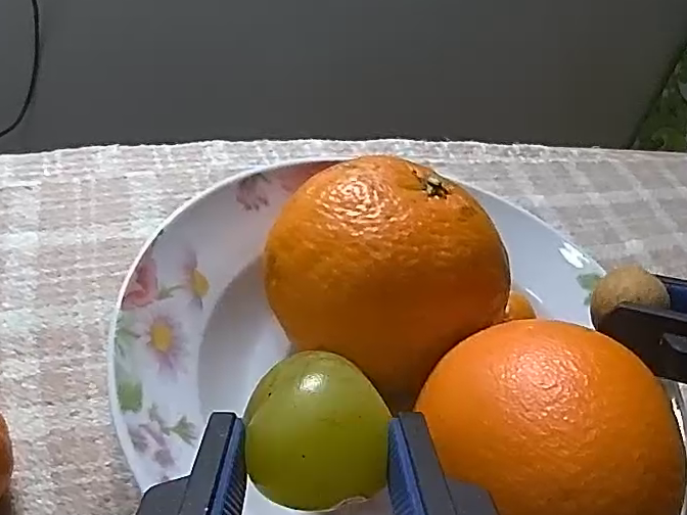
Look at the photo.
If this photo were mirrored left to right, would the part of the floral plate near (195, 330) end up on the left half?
no
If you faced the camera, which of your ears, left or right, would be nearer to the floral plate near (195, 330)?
right
